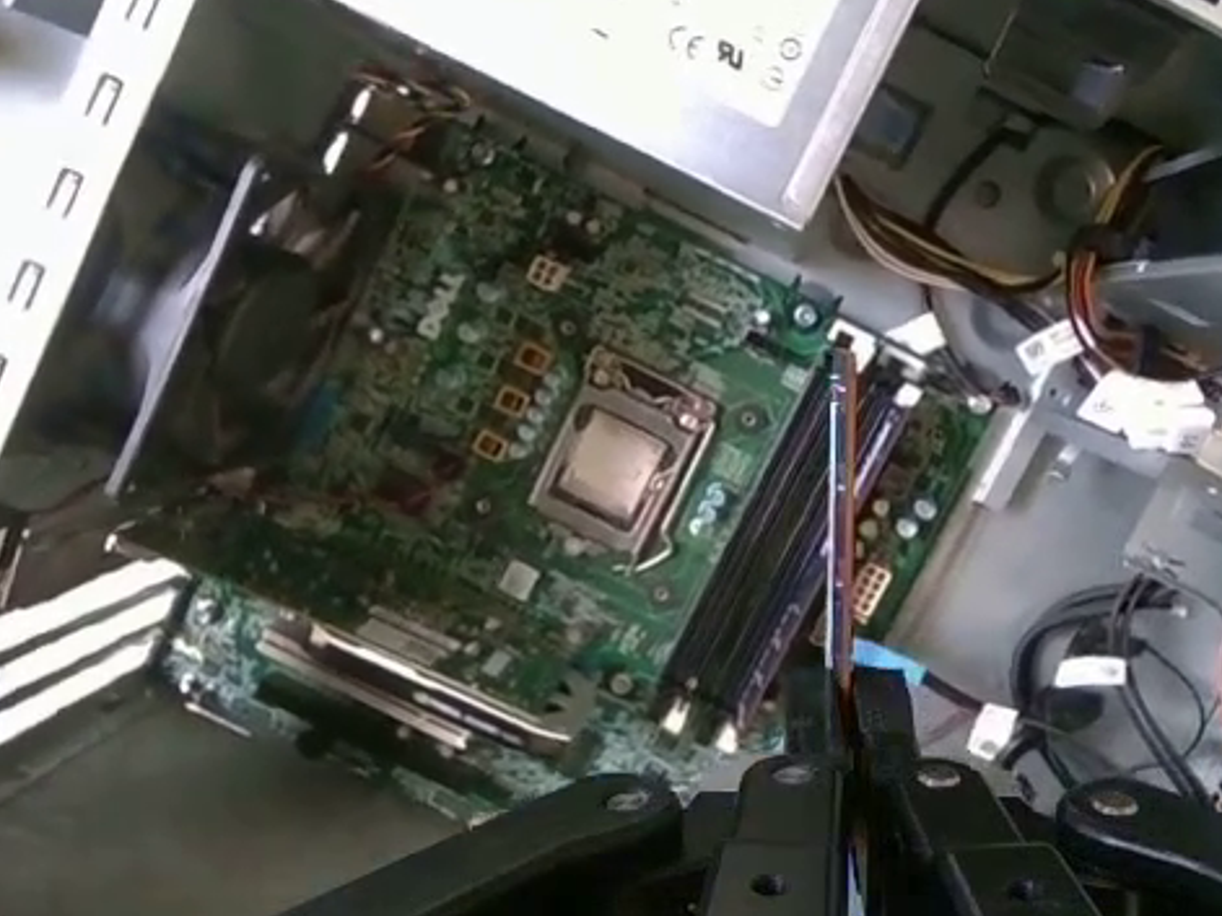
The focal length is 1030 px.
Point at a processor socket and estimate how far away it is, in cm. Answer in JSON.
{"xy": [634, 437], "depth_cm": 38.0}
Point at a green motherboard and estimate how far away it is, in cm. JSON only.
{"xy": [551, 406], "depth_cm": 38.3}
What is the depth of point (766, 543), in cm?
38.2
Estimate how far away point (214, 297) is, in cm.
24.4
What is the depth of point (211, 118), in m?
0.245
